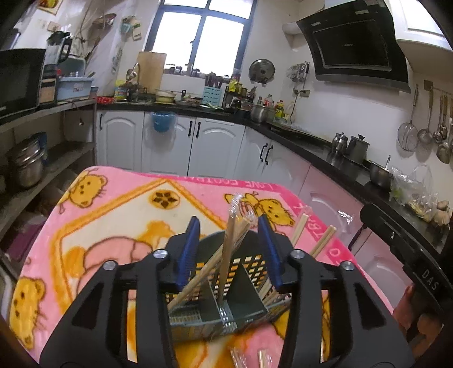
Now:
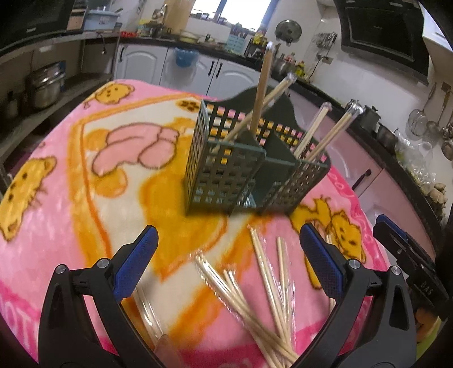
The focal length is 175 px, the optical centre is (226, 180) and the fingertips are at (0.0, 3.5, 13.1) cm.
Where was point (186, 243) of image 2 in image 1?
out of view
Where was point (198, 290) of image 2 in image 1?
out of view
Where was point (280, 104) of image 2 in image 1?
[247, 239]
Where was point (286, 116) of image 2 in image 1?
[255, 245]
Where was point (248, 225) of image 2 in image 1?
[228, 346]
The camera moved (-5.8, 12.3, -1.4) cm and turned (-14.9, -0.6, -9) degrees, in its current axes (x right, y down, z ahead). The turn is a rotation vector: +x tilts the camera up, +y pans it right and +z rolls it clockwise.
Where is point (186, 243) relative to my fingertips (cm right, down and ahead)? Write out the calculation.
Same point in image 1: out of view, so can't triangulate
Estimated depth: about 18.3 cm
Right of the camera: about -4.4 cm
Down from the camera: about 7.0 cm
From the fingertips = (right, down, depth) - fingertips = (-4.4, 7.0, 18.3) - (0.0, 3.5, 13.1) = (-4.4, 3.5, 5.2) cm
Between the fingers? no
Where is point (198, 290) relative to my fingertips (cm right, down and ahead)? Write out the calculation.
Same point in image 1: out of view, so can't triangulate
Estimated depth: about 14.8 cm
Right of the camera: about -2.8 cm
Down from the camera: about 11.0 cm
From the fingertips = (right, down, depth) - fingertips = (-2.8, 11.0, 14.8) - (0.0, 3.5, 13.1) = (-2.8, 7.5, 1.7) cm
Between the fingers? no
